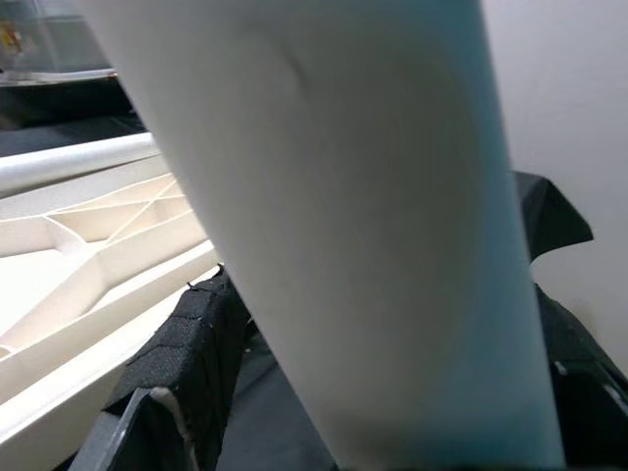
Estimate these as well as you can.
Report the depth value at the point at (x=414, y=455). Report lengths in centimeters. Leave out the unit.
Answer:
6.6
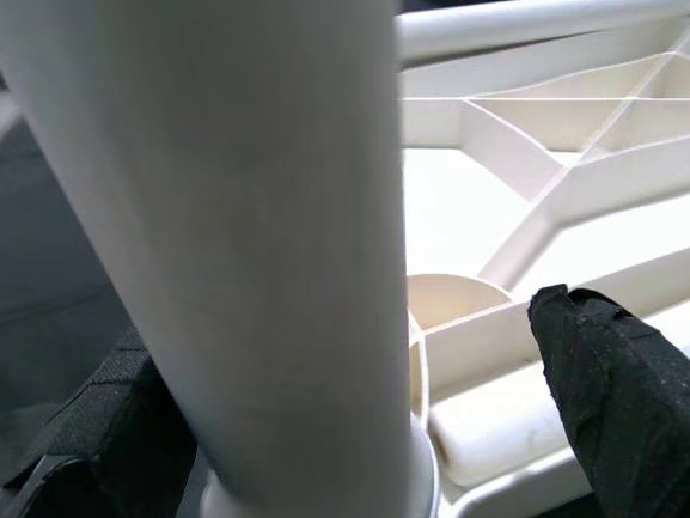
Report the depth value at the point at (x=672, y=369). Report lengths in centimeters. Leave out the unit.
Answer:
6.7
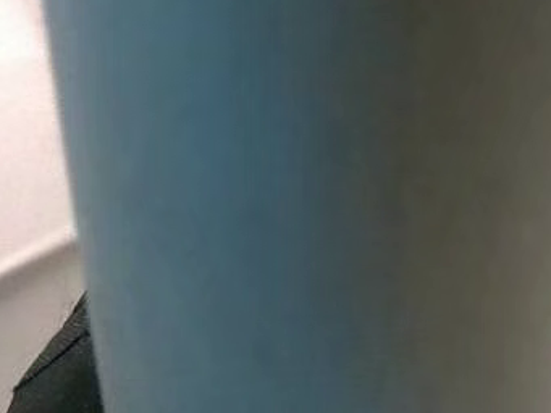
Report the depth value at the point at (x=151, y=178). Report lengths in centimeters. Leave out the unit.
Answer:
5.3
